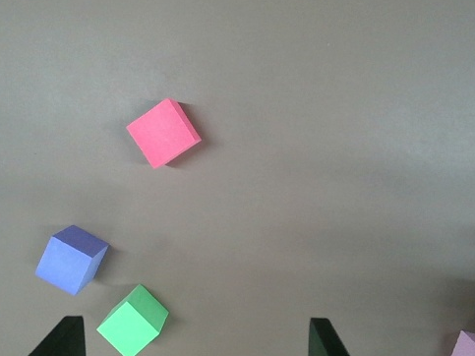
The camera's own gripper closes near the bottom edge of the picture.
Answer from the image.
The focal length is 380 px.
Can you tell me the distance from the gripper's fingers to the red block at (x=163, y=133)? ~32.0 cm.
Along the approach vector, what's the offset from the TCP to the green block at (x=131, y=323)? ~31.5 cm.
The gripper tips — how far from the purple block at (x=71, y=261)? ~36.6 cm.
If I wanted my jaws lined up with the green block at (x=131, y=323), how far would I slide sideways? Left 10.5 cm.
